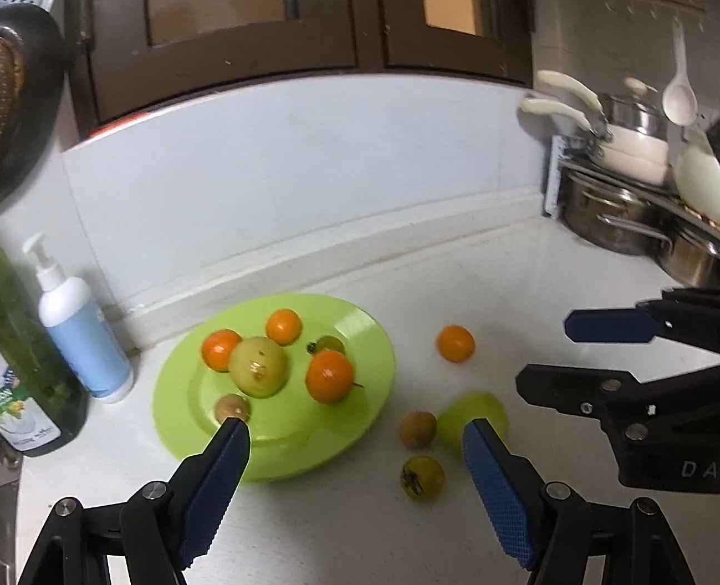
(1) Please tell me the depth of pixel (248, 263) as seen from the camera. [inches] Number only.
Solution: 15.1
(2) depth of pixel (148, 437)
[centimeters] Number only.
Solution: 23.8
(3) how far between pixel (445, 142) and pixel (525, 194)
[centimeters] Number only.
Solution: 22.1
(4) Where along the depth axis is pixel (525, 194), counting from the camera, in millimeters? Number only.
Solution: 560
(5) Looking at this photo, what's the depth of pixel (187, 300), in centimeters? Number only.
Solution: 35.2
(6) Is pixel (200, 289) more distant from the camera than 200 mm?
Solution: yes
